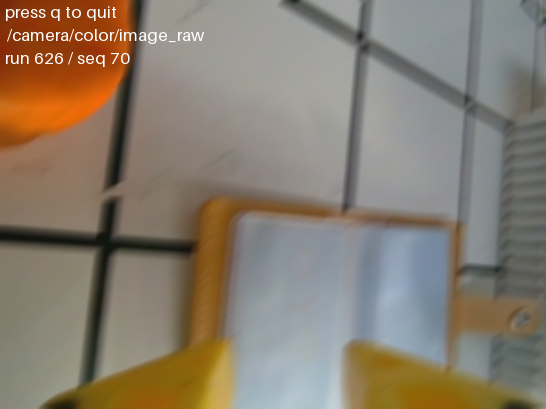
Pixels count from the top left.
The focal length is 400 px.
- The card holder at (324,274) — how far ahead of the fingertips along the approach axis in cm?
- 6.3 centimeters
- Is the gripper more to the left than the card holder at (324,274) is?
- yes
